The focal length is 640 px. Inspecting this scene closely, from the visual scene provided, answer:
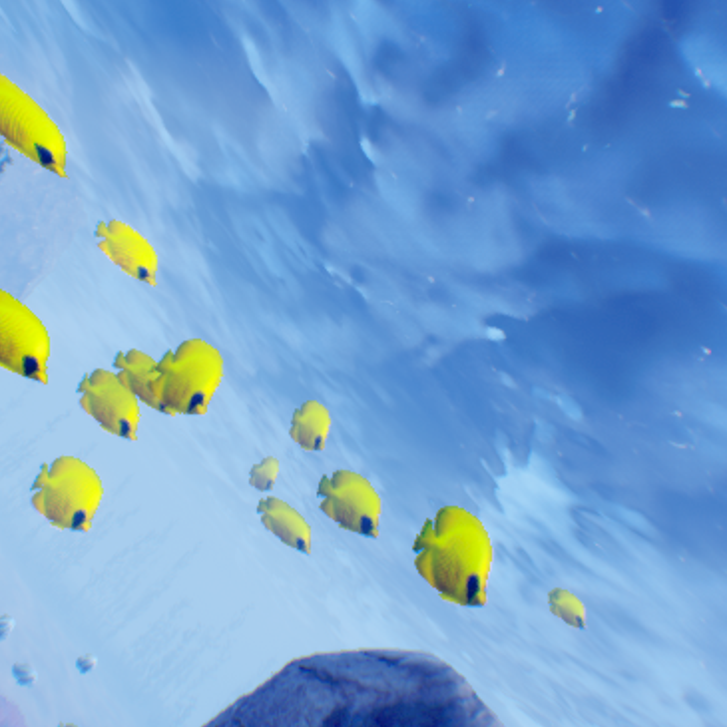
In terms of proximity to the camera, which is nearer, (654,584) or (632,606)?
(654,584)

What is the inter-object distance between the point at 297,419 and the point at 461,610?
2145 centimetres

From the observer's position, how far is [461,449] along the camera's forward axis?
1717 cm

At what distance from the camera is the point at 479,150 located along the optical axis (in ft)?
32.9

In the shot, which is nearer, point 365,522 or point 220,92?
point 365,522

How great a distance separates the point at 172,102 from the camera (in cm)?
1575

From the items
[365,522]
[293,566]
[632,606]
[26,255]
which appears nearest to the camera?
[365,522]

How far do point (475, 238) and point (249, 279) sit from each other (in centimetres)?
999

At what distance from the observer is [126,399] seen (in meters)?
5.45

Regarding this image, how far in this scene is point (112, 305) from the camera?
3673cm

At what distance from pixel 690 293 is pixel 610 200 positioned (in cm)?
170

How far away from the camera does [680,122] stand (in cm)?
771

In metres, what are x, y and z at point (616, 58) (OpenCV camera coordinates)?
(3.00, -3.69, 7.66)

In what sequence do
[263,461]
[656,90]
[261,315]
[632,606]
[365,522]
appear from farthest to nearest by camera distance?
[261,315] → [632,606] → [263,461] → [656,90] → [365,522]

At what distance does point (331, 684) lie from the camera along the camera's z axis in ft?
15.7

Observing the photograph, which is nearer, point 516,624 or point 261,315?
point 261,315

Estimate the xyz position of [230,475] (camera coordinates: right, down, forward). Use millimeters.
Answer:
(-9271, 7394, 43553)

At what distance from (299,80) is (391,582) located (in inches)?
969

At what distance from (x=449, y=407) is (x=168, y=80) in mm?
10831

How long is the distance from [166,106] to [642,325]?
42.2 ft

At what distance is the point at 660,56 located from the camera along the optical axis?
24.1 ft

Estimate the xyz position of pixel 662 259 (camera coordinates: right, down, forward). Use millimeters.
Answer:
(4086, -1489, 9185)

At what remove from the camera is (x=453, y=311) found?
13377 mm
